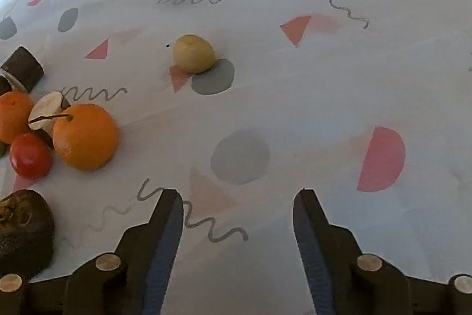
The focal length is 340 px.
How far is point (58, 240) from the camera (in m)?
0.159
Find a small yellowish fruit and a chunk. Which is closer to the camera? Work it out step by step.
Small yellowish fruit: pixel (194, 53), depth ≈ 21.0 cm
Chunk: pixel (23, 224), depth ≈ 14.5 cm
Depths: 14.5 < 21.0
Closer: chunk
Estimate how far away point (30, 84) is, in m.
0.250
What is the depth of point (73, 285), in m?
0.065
